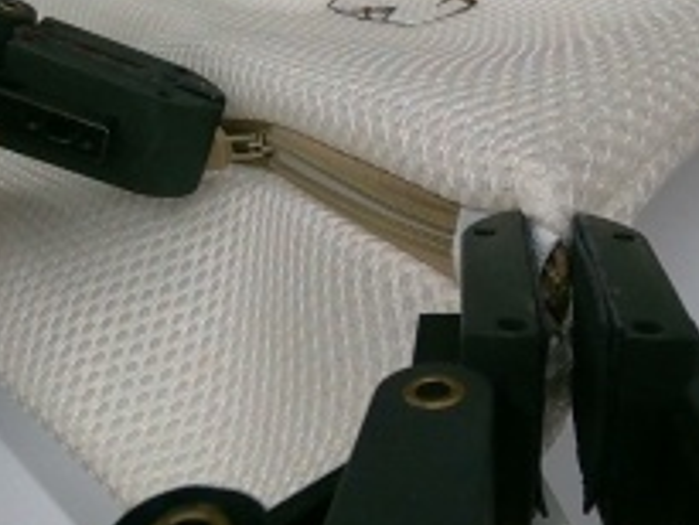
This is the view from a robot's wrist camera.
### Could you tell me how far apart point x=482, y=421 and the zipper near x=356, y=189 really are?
Approximately 8.7 cm

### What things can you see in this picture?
A white mesh fabric item with a tan zipper, and dark gripper parts with brass-coloured rings.

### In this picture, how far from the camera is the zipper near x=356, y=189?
Approximately 14.5 cm

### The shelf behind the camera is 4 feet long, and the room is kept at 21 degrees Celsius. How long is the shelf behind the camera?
The shelf behind the camera is 4 feet long.

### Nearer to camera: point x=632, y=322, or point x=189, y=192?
Point x=632, y=322

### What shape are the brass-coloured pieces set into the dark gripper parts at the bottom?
Round rings

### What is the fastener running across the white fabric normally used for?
Opening and closing fabric

